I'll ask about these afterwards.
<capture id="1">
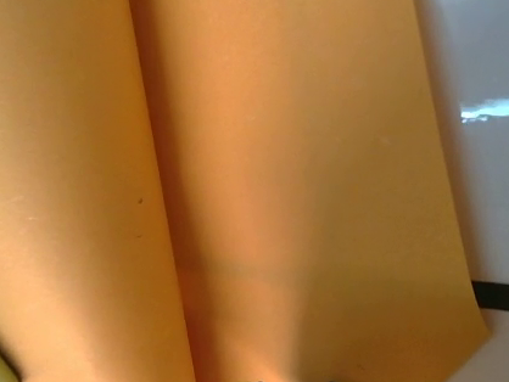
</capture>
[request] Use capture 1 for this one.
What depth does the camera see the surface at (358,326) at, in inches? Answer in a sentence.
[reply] The depth is 3.1 in.
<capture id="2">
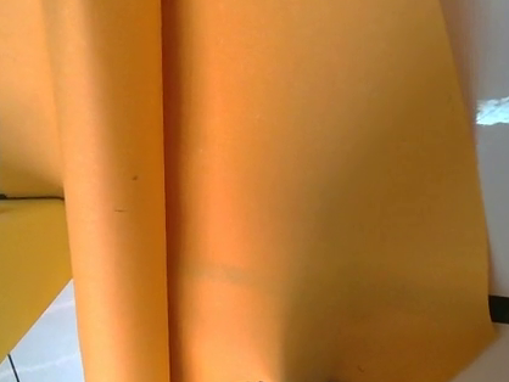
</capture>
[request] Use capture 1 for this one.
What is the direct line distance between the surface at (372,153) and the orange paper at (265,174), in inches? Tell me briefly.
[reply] Estimated: 0.9 in.
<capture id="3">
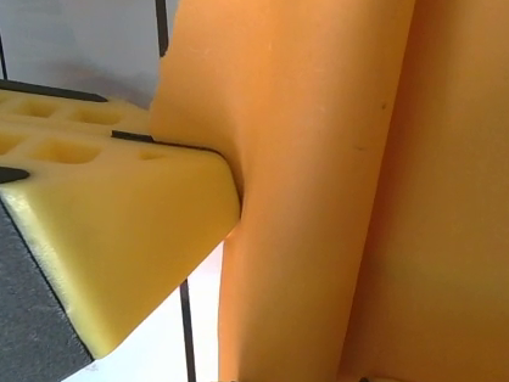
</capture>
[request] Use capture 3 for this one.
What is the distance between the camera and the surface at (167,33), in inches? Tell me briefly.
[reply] 4.5 in.
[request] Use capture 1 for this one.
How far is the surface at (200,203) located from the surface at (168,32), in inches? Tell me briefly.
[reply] About 1.3 in, straight-line.
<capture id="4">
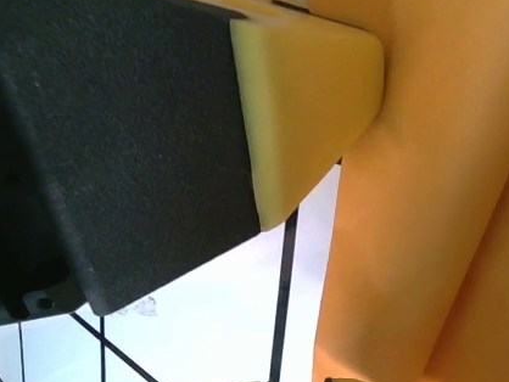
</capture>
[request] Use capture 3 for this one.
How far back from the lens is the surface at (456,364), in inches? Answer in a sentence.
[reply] It's about 2.9 in away.
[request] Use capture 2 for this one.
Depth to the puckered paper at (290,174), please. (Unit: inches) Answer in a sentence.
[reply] The camera is 3.1 in from the puckered paper at (290,174).
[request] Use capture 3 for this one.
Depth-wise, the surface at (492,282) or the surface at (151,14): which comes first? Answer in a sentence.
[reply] That's the surface at (492,282).
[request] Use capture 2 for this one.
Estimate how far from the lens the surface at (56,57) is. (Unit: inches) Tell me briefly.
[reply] Looks like 3.4 in.
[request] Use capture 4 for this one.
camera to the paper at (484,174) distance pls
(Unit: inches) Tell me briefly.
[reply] Roughly 3.2 in from the viewpoint.
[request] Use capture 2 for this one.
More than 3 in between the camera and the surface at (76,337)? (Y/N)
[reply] Y
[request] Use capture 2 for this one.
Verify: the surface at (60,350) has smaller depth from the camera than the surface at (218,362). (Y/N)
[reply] N
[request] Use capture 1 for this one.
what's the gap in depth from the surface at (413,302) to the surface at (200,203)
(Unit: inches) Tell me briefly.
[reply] by 1.2 in
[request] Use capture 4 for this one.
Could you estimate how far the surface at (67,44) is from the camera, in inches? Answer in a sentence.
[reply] I'd say 2.4 in.
